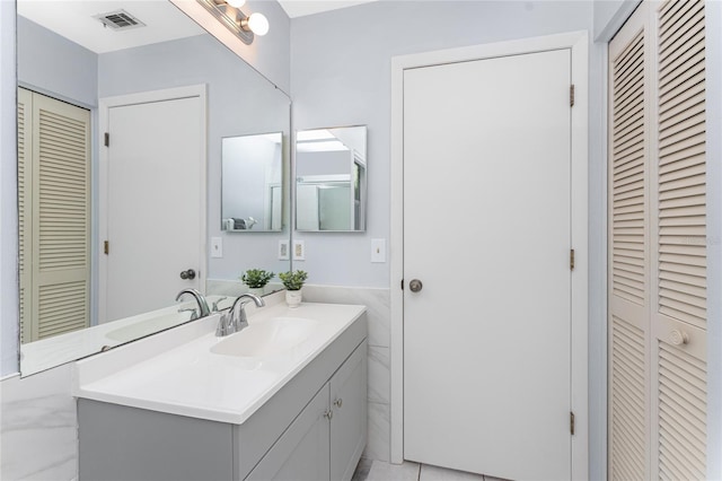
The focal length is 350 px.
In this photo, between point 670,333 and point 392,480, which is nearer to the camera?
point 670,333

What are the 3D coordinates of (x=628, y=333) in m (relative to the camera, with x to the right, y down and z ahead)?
(1.06, 0.37, 1.37)

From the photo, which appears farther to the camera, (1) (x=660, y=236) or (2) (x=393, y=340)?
(2) (x=393, y=340)

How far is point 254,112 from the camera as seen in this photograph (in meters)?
1.70

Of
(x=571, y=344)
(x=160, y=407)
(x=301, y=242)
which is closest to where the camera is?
(x=160, y=407)

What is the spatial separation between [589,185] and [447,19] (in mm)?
1070

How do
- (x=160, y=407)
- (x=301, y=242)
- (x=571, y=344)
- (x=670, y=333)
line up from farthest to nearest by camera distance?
(x=301, y=242)
(x=571, y=344)
(x=670, y=333)
(x=160, y=407)

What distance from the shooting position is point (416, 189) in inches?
70.3

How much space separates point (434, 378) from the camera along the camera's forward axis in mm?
1776

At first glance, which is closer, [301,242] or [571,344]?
[571,344]

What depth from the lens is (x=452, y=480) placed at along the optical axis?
5.64 ft

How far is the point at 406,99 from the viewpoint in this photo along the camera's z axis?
5.90ft

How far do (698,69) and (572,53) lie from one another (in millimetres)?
749

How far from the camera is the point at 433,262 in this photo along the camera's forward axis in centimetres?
177

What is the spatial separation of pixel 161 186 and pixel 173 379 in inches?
24.8

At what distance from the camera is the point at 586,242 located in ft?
5.18

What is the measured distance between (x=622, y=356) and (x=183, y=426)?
1611mm

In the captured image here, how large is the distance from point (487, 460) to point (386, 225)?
1.28m

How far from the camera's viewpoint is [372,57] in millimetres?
1856

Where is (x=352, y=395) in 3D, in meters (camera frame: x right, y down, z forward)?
(-0.04, 0.71, 1.58)

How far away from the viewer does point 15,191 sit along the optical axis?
2.52 ft

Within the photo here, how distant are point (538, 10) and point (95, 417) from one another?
7.49 ft

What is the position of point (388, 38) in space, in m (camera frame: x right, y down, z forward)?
(0.15, -1.07, 1.83)
